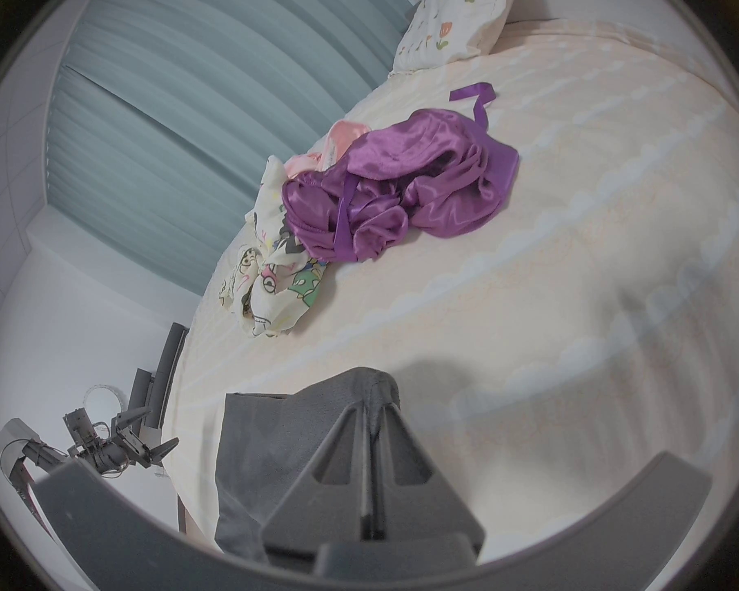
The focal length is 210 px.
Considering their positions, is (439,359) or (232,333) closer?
(439,359)

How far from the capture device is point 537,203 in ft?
0.377

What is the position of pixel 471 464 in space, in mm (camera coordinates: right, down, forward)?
(51, 85, 83)

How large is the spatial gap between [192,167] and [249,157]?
0.474 metres

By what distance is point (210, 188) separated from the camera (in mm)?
1266

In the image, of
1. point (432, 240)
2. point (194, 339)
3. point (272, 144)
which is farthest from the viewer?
point (272, 144)

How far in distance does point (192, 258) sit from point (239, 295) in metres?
2.355

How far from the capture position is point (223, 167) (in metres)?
1.166

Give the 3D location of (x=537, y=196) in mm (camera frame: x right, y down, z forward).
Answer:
(118, -69, 117)

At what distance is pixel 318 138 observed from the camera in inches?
44.82

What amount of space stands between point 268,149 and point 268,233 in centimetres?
143.0

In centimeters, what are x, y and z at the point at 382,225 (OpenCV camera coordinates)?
(1.1, -5.9, 17.4)

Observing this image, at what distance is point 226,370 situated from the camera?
0.342 m

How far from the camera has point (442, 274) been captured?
0.476ft

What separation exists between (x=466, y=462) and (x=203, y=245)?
2.365 meters

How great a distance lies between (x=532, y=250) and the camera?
10.8cm

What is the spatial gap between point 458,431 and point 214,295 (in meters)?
1.063

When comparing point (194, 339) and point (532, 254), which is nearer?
point (532, 254)

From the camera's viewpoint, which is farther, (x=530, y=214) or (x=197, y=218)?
(x=197, y=218)

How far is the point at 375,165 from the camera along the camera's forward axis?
0.550 ft

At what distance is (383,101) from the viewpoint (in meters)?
0.489

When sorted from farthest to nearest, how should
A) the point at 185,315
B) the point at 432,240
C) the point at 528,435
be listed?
the point at 185,315, the point at 432,240, the point at 528,435

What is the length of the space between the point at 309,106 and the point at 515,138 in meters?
1.369
